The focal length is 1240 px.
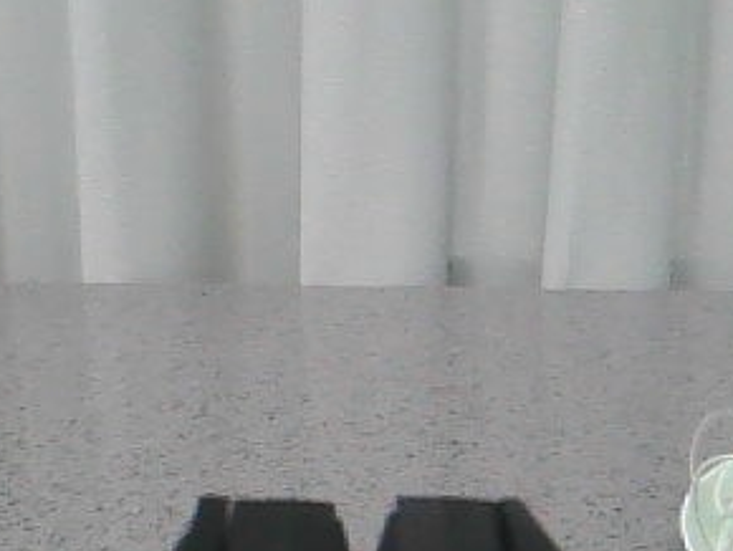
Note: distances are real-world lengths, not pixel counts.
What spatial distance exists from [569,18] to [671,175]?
112mm

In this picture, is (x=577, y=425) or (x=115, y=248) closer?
(x=577, y=425)

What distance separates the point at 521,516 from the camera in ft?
0.365

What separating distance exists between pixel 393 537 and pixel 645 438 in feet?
1.283

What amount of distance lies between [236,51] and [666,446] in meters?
0.384

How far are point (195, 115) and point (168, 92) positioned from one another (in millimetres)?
22

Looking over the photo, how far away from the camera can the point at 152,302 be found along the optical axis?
0.708m

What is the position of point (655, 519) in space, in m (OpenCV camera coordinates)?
(0.096, 0.081, 0.410)

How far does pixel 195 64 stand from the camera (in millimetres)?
739

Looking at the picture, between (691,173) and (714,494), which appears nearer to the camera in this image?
(714,494)

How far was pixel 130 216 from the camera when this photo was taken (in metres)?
0.742

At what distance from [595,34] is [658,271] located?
0.145 meters

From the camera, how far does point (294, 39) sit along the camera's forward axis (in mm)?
723

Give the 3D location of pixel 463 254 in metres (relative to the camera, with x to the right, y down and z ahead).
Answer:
(0.060, -0.013, 0.758)

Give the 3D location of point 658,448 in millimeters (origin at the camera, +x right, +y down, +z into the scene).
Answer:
(112, 66, 474)

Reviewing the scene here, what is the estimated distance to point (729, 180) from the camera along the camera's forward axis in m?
0.731

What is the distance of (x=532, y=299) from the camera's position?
0.703m

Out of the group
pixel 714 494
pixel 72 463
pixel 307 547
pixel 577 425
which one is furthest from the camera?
pixel 577 425

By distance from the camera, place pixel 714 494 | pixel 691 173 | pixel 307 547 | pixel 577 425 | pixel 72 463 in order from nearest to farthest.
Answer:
pixel 307 547 < pixel 714 494 < pixel 72 463 < pixel 577 425 < pixel 691 173

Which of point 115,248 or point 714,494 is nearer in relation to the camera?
point 714,494

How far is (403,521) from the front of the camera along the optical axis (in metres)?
0.111

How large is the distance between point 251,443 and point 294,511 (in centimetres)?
37.7

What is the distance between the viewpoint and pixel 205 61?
2.433 feet
